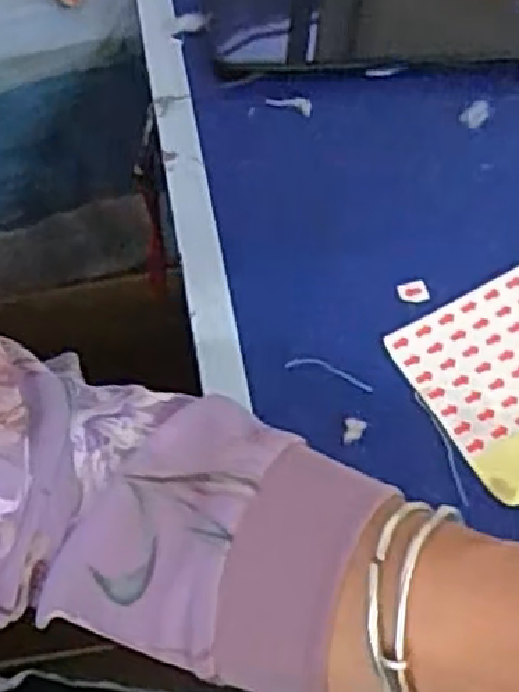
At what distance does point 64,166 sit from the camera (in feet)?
1.981

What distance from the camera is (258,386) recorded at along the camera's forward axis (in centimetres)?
42.1

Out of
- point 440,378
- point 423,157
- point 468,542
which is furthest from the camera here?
point 423,157

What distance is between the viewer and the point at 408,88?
0.489 meters

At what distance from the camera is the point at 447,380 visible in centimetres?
41.9

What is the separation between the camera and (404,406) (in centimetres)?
41.4

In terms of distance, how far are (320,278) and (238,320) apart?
43 millimetres

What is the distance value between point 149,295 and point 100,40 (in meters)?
0.247

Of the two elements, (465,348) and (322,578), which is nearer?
(322,578)

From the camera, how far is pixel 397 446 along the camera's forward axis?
406mm

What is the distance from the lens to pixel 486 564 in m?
0.298

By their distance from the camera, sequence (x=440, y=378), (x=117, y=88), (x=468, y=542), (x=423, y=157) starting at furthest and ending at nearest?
1. (x=117, y=88)
2. (x=423, y=157)
3. (x=440, y=378)
4. (x=468, y=542)

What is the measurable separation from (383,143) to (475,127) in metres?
0.047

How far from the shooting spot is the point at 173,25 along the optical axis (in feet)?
1.656

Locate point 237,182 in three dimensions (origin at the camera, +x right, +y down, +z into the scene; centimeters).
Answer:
(-1.1, -7.9, 46.8)

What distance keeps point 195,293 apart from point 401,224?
103 millimetres

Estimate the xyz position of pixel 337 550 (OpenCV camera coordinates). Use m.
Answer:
(0.025, 0.065, 0.312)

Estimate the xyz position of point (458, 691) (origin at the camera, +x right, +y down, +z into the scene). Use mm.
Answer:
(59, 102, 295)

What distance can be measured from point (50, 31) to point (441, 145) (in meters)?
0.230

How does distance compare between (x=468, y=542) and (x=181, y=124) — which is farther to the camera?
(x=181, y=124)

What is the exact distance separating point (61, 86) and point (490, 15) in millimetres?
242

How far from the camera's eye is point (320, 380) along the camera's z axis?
42.1 cm

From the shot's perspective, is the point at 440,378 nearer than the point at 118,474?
No
